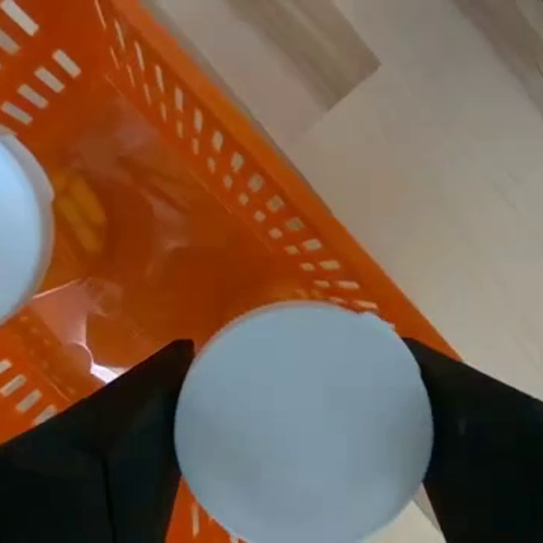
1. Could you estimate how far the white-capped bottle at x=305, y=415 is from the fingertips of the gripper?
32 mm
